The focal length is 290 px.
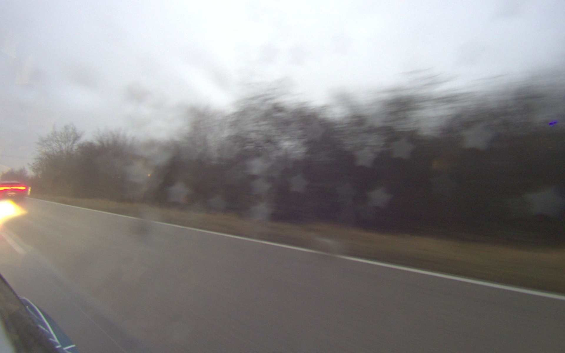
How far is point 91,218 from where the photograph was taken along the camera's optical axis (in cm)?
1204

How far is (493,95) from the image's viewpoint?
888cm

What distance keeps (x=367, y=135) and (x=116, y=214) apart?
35.9 ft

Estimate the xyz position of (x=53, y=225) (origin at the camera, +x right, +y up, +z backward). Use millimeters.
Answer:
(-7760, -1688, -10122)

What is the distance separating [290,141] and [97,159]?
23065mm

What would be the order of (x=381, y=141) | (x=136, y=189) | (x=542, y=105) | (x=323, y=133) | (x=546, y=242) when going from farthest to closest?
(x=136, y=189) → (x=323, y=133) → (x=381, y=141) → (x=542, y=105) → (x=546, y=242)

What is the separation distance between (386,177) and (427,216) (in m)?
1.76

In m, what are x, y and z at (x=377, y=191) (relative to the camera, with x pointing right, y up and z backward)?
(3.22, -0.50, -9.52)

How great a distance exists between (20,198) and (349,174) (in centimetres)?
2376

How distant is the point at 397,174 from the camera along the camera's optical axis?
9.81m

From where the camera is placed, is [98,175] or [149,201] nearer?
[149,201]

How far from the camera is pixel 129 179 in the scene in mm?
23145

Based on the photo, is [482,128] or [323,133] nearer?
[482,128]

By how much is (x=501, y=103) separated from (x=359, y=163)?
4199 millimetres

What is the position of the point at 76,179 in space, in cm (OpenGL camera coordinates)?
(-2457, -44, -3570)

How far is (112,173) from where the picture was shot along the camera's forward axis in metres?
25.9

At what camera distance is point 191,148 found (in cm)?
1941

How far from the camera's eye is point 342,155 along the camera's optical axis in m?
10.9

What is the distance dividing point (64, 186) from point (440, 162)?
44218mm

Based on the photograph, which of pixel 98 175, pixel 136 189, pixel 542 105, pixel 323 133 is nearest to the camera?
pixel 542 105

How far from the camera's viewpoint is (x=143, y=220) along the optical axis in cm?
1107

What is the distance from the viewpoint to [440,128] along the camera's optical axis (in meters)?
8.40

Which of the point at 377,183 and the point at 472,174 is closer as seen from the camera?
the point at 472,174
